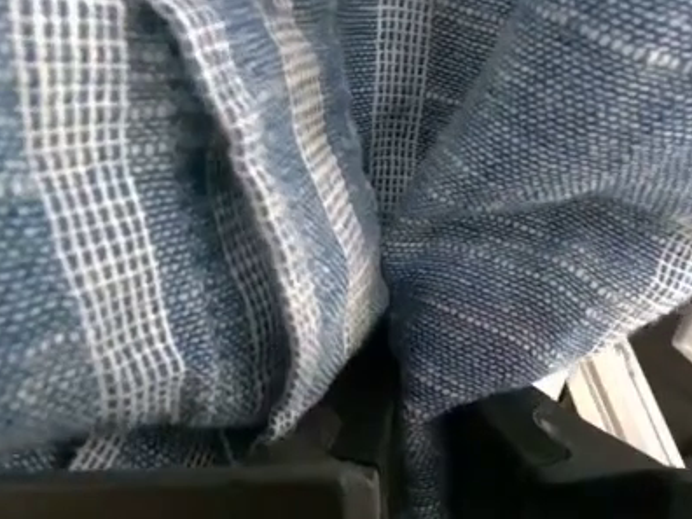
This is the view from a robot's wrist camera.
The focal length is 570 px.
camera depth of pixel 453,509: 8.3 centimetres.
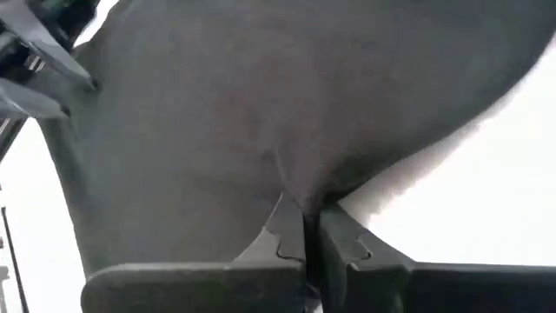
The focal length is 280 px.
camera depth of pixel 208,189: 14.5 centimetres.
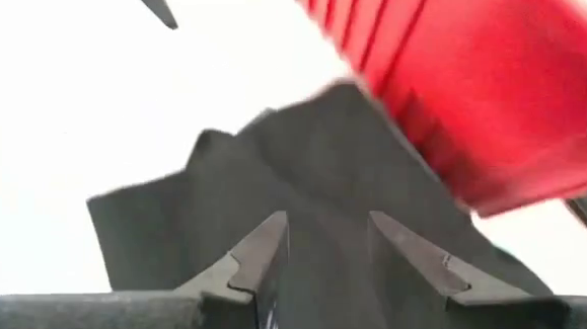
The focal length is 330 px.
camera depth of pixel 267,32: 38.9 centimetres.
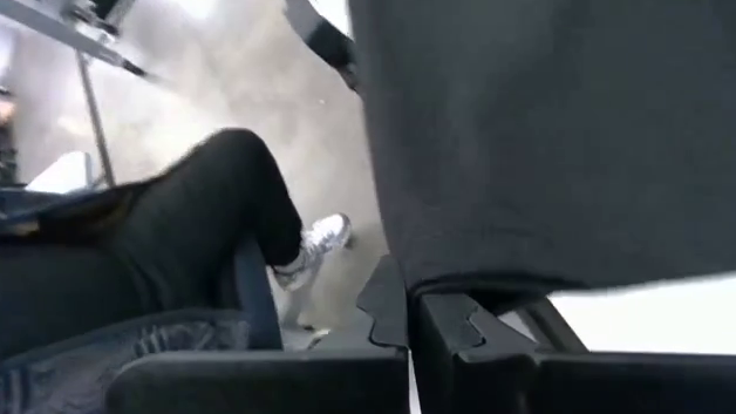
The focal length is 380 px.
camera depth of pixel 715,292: 18.8 centimetres.
